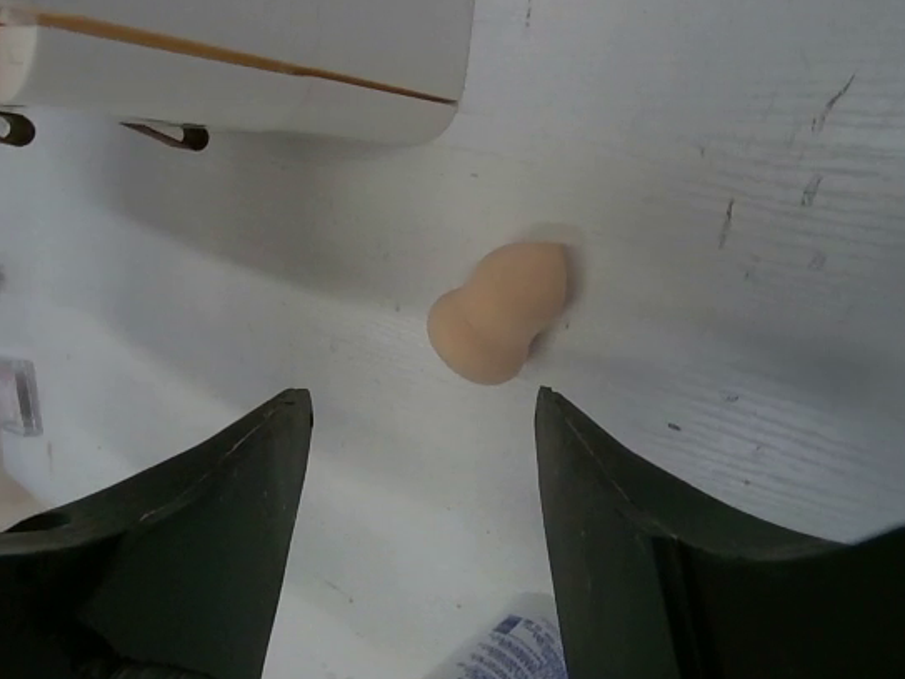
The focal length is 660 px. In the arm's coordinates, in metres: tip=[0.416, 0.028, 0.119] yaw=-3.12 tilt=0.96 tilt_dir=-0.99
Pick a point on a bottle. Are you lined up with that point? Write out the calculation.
Bottle: at (507, 674)
Where the gripper would land if it went straight down: (609, 349)
Gap right in the image ≈ -0.013 m
Gap up in the image ≈ -0.109 m
Image right, in the arm's axes = (cos(yaw), sin(yaw)) = (cos(-3.12), sin(-3.12)) = (-1.000, -0.022)
Image up, in the arm's axes = (-sin(yaw), cos(yaw)) = (0.022, -1.000)
Move = gap right * image right + gap up * image up = -0.013 * (-1.000, -0.022) + (-0.109) * (0.022, -1.000) = (0.011, 0.109) m
Goal = tip + move = (0.416, 0.028) + (0.011, 0.109) = (0.427, 0.137) m
Length of the move = sqrt(0.011^2 + 0.109^2) = 0.110 m
Lined up (within 0.02 m)? 0.110 >= 0.02, so no
